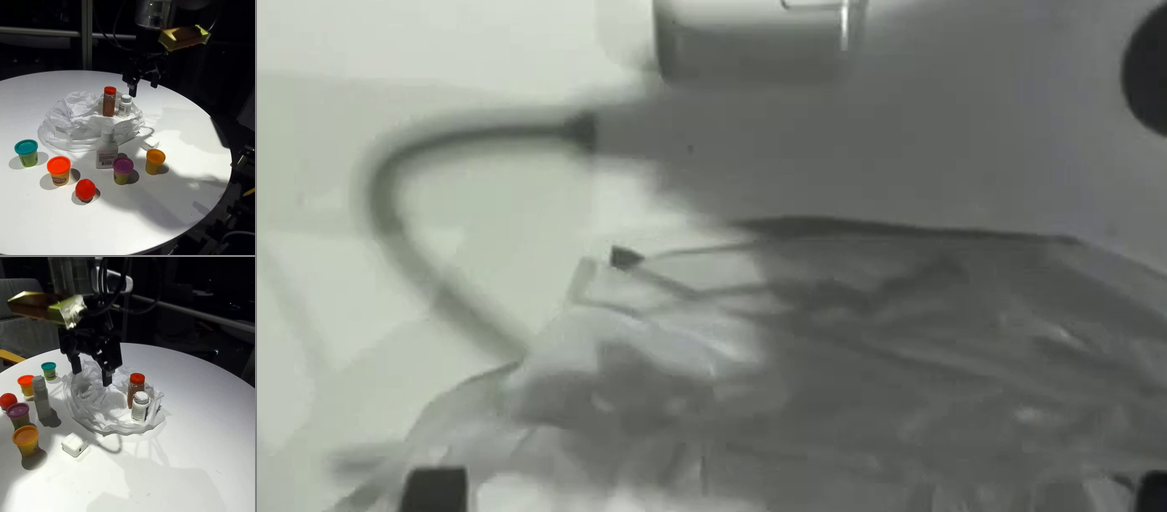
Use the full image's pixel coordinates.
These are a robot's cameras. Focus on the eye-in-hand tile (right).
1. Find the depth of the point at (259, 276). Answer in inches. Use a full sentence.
In this image, the depth of the point at (259, 276) is roughly 12.4 inches.
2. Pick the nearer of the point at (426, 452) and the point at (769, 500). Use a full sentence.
Out of the point at (426, 452) and the point at (769, 500), closest to the camera is the point at (426, 452).
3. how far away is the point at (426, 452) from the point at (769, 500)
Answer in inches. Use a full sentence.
The vector from the point at (769, 500) to the point at (426, 452) has a length of 3.8 inches.
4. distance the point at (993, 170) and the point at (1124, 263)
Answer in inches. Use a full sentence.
Measured in 3D, the distance from the point at (993, 170) to the point at (1124, 263) is 1.6 inches.
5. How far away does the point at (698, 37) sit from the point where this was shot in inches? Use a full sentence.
The point at (698, 37) is at a depth of 11.7 inches.
